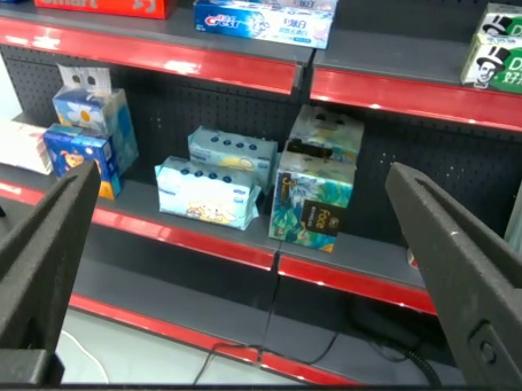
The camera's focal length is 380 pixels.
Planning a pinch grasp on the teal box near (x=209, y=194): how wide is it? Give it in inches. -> 4.6 inches wide.
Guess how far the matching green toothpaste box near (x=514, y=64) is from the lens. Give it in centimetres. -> That's 41.9 centimetres.
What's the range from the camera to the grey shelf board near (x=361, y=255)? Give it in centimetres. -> Estimated at 76.0 centimetres.
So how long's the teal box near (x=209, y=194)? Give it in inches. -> I'd say 8.1 inches.
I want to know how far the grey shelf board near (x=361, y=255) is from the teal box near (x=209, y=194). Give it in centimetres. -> Around 33.4 centimetres.
